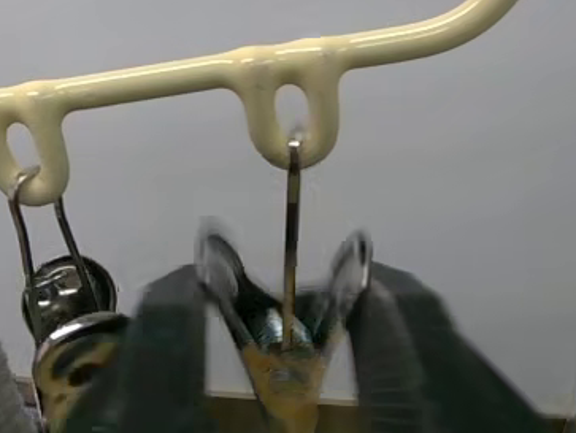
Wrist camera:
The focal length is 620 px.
please estimate depth for the surface at (x=437, y=325)
I need it in cm.
Answer:
8.5 centimetres
If I'm looking through this camera, how far away is the surface at (x=83, y=81) in cm?
Answer:
12.1 centimetres
Compute the depth of the surface at (x=346, y=267) in camera coordinates. I need it in cm.
Answer:
10.1 centimetres
In this picture, how far from the camera is the surface at (x=360, y=297) in cm?
Answer:
9.5 centimetres
Estimate the camera's range to the surface at (x=294, y=352). I need it in cm.
Answer:
10.6 centimetres
